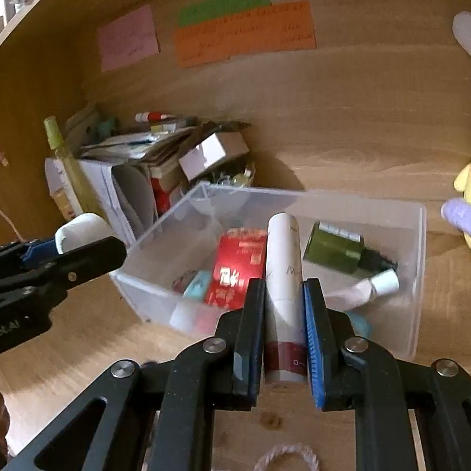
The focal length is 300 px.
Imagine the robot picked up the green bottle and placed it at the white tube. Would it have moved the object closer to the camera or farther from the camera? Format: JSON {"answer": "closer"}
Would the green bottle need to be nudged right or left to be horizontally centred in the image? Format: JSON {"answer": "left"}
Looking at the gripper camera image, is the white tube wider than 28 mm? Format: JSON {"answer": false}
